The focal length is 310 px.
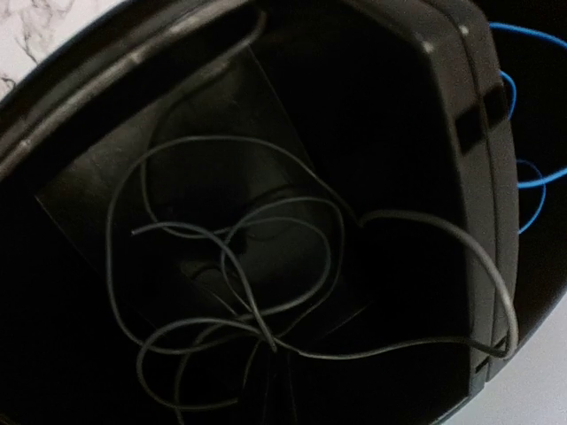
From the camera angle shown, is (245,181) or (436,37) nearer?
(436,37)

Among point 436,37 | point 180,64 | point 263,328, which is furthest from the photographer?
point 263,328

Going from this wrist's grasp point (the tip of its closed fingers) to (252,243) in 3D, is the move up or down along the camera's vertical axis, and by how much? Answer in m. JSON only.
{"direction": "up", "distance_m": 0.038}

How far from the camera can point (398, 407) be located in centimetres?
10.4

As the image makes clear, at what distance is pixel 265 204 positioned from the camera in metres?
0.121

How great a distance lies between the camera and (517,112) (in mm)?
129

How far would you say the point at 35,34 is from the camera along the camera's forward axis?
0.239ft

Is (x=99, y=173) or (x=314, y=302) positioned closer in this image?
(x=99, y=173)

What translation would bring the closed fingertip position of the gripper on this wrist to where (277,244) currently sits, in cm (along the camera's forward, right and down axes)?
(3.6, -0.1, -3.7)

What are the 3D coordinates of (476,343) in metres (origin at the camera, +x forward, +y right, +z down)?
(0.072, 0.060, 0.040)

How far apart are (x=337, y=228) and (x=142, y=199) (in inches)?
3.26

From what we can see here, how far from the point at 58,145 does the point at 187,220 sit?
2.20 inches

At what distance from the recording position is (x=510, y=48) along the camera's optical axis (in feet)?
0.357

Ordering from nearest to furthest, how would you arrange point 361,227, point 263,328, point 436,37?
point 436,37, point 361,227, point 263,328

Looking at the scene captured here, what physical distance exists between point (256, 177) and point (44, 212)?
8.5 cm

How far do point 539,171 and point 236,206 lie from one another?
0.561 ft

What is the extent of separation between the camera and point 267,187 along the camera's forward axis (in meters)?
0.118

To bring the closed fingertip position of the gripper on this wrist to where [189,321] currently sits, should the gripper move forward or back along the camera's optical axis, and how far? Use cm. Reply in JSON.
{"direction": "forward", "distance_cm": 3.2}

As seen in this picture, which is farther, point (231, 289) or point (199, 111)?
point (231, 289)

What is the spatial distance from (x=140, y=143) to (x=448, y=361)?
0.454 ft

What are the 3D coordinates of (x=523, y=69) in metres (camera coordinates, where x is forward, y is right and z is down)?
(0.110, 0.127, -0.073)

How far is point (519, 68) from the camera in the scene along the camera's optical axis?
0.112 meters

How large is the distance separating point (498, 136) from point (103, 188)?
118 mm

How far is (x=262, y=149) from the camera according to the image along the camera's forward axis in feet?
0.369

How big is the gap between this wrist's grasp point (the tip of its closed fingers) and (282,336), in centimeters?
5.7

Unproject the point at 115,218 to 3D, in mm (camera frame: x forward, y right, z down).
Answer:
(105, -61, 3)

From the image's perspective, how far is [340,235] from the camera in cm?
13.6
